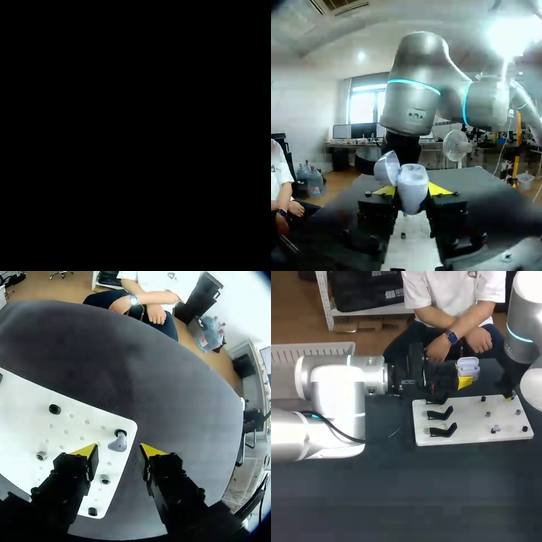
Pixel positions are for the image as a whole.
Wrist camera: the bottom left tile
| the small pale grey earbud at (117,442) distance to camera | 10.8cm |
| pixel (138,379)/pixel (205,464) closer to camera | pixel (138,379) |
| depth margin pixel (185,373) over pixel (48,352) | 7.4cm |
| pixel (103,365) depth estimate | 15.1cm |
